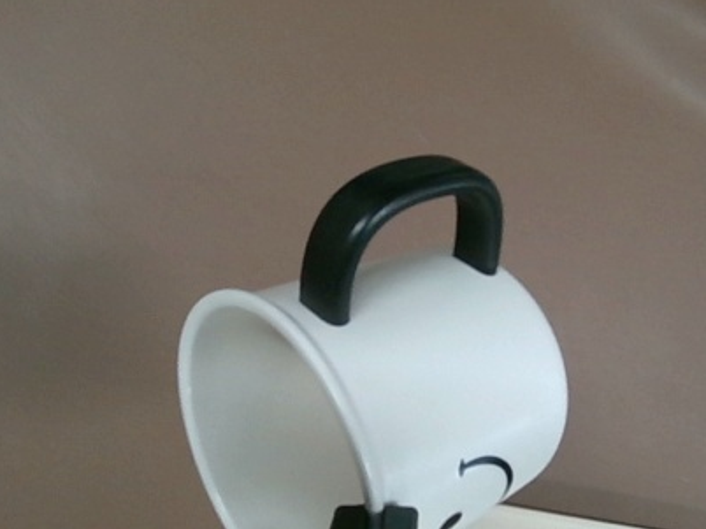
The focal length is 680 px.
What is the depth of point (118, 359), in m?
0.421
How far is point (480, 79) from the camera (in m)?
0.487
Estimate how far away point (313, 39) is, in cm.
45.3
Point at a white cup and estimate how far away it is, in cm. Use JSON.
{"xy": [424, 403], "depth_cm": 15.4}
